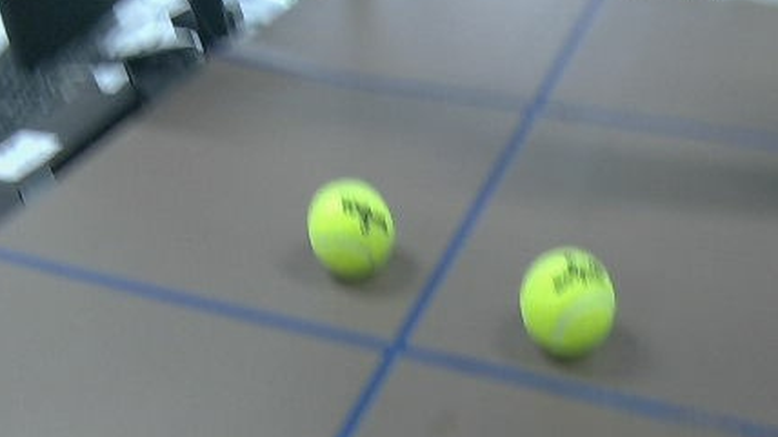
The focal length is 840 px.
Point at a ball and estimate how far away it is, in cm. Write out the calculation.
Pixel: (568, 290)
Endpoints: (568, 248), (568, 357)
Span in pixels = 357 - 248 = 109 px
True span ≈ 8.2 cm
Distance from the camera = focal length × true span / span in pixels = 840 × 8.2 / 109 = 63.2 cm
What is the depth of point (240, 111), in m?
0.973
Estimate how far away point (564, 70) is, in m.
1.067
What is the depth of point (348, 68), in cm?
106.5
